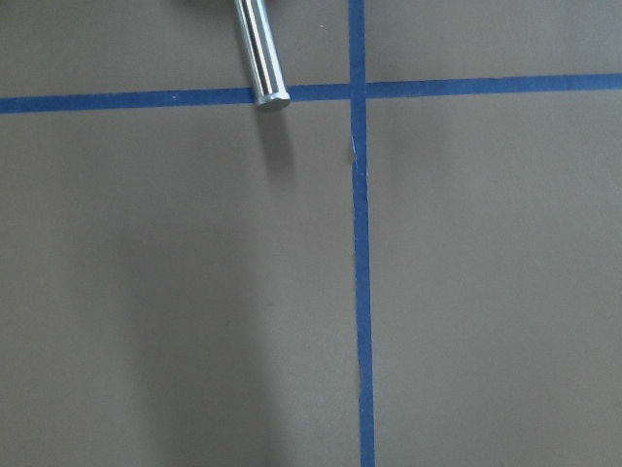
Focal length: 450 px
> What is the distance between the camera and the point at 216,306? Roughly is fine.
Around 304 mm
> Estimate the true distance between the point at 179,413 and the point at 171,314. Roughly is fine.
Around 69 mm
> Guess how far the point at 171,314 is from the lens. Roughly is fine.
Around 304 mm
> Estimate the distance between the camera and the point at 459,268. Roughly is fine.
Around 302 mm
